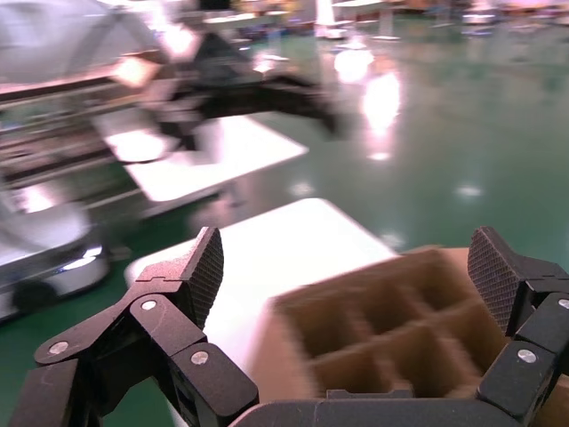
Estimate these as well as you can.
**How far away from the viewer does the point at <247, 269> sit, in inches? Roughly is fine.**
38 inches

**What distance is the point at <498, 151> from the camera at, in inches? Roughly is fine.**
100 inches

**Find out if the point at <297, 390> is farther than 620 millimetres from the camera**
no

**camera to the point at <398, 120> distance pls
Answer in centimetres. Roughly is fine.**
318 centimetres

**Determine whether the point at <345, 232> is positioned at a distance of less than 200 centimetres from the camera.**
yes

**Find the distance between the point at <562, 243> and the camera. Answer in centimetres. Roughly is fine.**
173 centimetres

